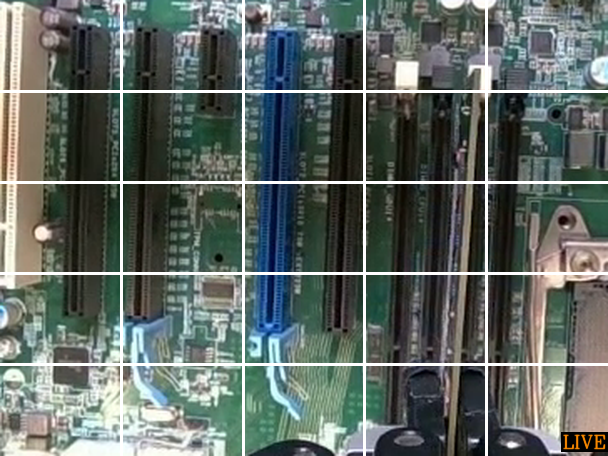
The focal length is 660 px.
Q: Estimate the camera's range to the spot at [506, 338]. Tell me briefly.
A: The spot at [506, 338] sits about 19 cm away.
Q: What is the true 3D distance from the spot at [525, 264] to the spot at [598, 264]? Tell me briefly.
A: They're about 2 cm apart.
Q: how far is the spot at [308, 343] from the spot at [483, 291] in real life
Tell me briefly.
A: Around 6 cm, point to point.
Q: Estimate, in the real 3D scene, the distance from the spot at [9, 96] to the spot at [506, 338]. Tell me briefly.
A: 17 cm
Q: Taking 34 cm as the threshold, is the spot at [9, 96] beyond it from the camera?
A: No
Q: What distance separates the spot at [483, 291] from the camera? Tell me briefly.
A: Roughly 20 cm from the viewpoint.
